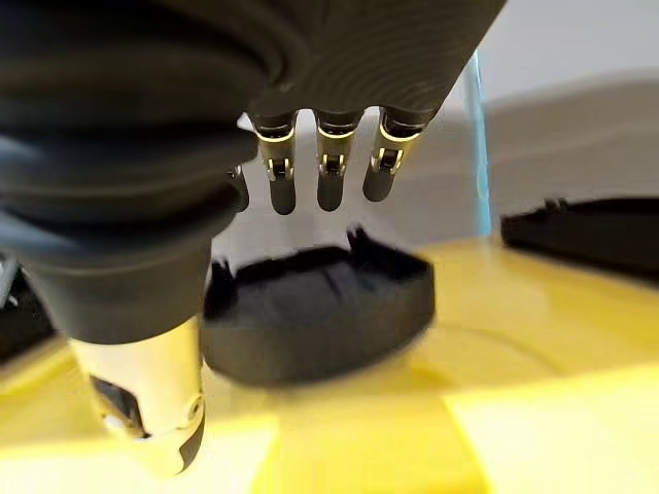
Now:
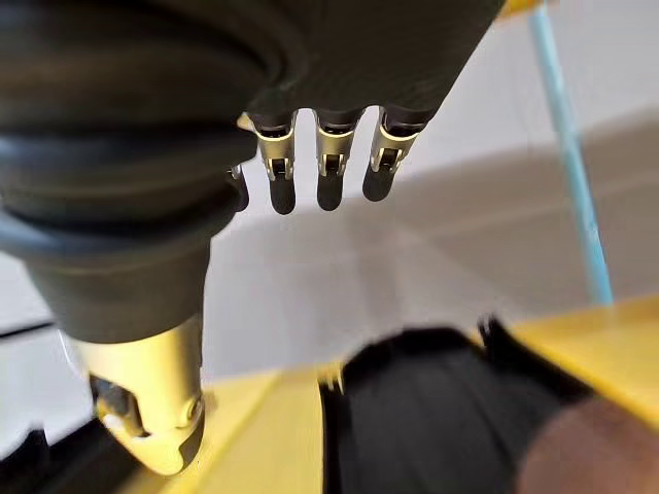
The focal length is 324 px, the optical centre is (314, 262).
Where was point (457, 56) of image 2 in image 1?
on the gripper
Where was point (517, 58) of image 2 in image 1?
hidden
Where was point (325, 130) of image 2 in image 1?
on the gripper
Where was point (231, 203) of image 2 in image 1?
on the gripper
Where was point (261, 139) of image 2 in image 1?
on the gripper
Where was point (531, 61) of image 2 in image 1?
hidden
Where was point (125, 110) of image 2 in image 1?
on the gripper
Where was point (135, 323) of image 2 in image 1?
on the gripper
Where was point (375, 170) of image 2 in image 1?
on the gripper
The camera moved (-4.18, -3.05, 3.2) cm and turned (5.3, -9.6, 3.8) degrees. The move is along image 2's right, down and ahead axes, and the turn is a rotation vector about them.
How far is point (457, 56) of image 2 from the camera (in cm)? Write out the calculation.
Same point in image 1: it moves with the camera, so can't triangulate
Depth by eye: about 7.4 cm
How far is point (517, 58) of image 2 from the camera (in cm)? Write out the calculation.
Same point in image 1: hidden, so can't triangulate
Depth by eye: about 55.6 cm
